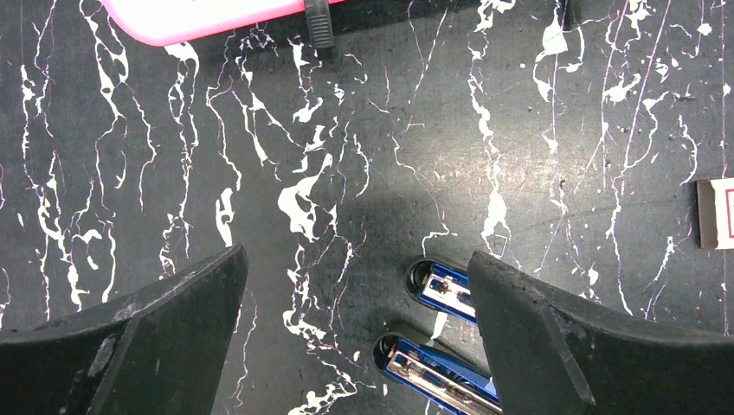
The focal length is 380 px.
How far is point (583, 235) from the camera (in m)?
0.222
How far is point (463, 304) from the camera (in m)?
0.207
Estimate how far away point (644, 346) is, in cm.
5.7
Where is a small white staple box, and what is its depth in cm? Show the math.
Location: (714, 189)
Edge pixels: (715, 180), (715, 248)
Apparent size = 248 - 180 = 68 px
True size: about 3.8 cm
Depth = focal length * true size / apparent size = 380 * 3.8 / 68 = 21.2 cm
